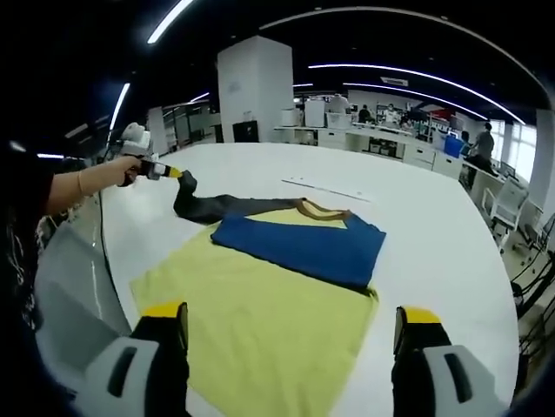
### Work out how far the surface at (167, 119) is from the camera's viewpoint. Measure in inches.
198.0

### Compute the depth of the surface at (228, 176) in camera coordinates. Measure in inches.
28.1

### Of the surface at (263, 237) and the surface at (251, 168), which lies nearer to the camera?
surface at (263, 237)

